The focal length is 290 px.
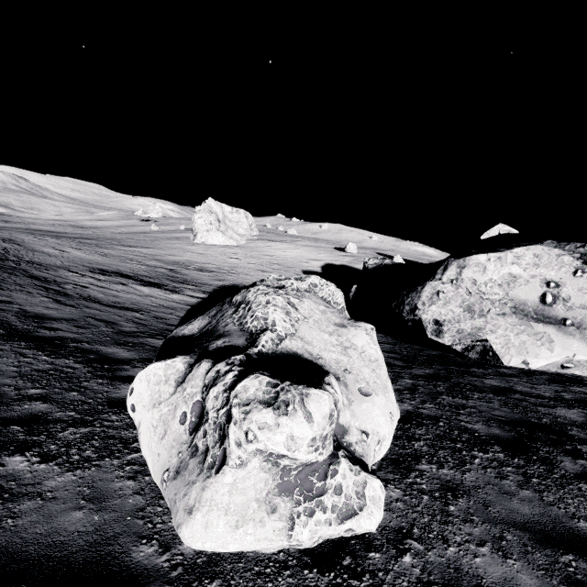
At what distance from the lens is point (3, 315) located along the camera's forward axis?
27.9 ft

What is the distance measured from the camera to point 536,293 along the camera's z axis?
11.8 meters

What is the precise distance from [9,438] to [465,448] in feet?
24.6

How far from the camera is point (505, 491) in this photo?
4691 millimetres

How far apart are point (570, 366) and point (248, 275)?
1023 inches

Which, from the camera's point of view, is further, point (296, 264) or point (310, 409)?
point (296, 264)

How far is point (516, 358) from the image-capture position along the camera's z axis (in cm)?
1122

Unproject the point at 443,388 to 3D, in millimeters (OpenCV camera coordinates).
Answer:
(4734, 2997, 9266)

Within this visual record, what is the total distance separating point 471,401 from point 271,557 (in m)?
7.74

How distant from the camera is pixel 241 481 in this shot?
8.75 ft

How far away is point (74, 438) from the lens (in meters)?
4.11

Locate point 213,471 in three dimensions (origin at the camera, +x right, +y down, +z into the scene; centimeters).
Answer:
(-76, 168, 277)

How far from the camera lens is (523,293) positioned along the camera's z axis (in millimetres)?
12133

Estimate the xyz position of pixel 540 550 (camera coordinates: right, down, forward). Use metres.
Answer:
(3.06, 3.19, 3.64)

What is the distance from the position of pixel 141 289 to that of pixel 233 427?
17.6 meters

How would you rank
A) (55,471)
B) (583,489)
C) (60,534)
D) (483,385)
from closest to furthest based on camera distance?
(60,534), (55,471), (583,489), (483,385)

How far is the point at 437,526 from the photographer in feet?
12.3

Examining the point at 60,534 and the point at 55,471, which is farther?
the point at 55,471

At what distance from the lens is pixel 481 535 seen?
12.2 feet

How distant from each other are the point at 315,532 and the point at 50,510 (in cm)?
272

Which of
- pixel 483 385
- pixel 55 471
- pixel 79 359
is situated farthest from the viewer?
pixel 483 385

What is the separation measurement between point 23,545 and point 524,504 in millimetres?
6255

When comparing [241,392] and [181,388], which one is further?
[181,388]
